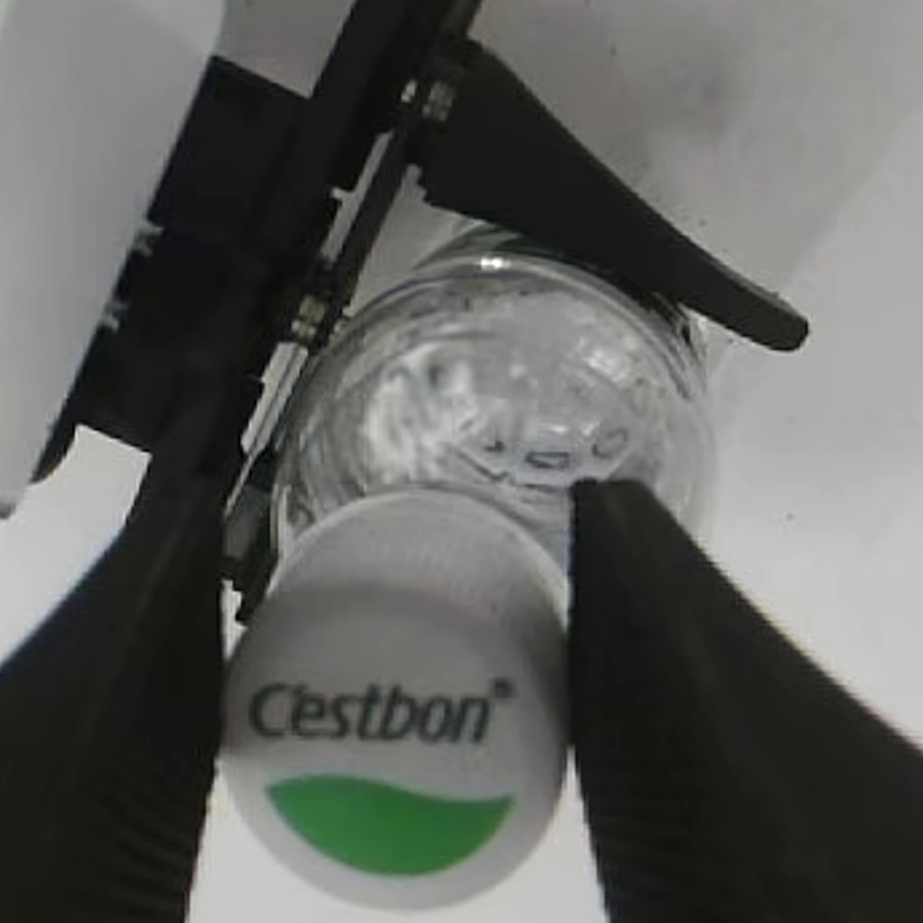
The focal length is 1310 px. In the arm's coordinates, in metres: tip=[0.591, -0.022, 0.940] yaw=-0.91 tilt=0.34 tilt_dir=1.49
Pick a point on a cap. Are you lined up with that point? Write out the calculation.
Cap: at (386, 745)
Where the gripper would land: (403, 581)
Gap right in the picture ≈ 0.001 m
Gap up in the picture ≈ -0.008 m
Picture right, in the arm's axes = (cos(yaw), sin(yaw)) = (cos(-0.91), sin(-0.91)) = (0.614, -0.790)
Picture up, in the arm's axes = (-sin(yaw), cos(yaw)) = (0.790, 0.614)
Move = gap right × picture right + gap up × picture up = 0.001 × (0.614, -0.790) + (-0.008) × (0.790, 0.614) = (-0.006, -0.006) m
Target = tip + move = (0.591, -0.022) + (-0.006, -0.006) = (0.585, -0.028) m
Distance to move = √((-0.006)² + (-0.006)²) = 0.008 m
Lined up (within 0.02 m)? 0.008 < 0.02, so yes
